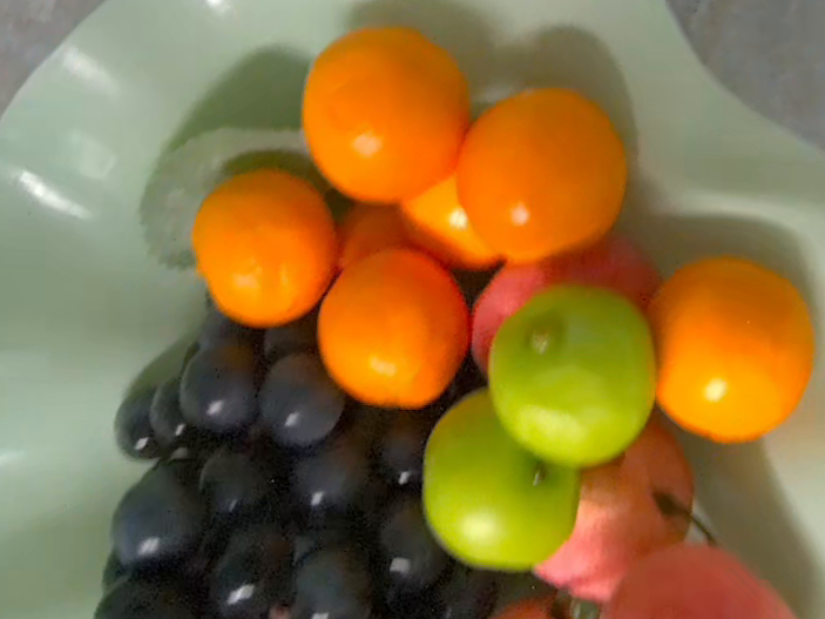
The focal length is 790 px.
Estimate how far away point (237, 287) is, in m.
0.171
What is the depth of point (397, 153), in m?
0.149
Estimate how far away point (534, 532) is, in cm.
14.7
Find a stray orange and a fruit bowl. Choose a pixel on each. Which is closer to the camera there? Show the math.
Stray orange: at (265, 242), depth ≈ 16.9 cm
Fruit bowl: at (54, 305), depth ≈ 19.5 cm
Compare the depths: 16.9 < 19.5
Answer: stray orange
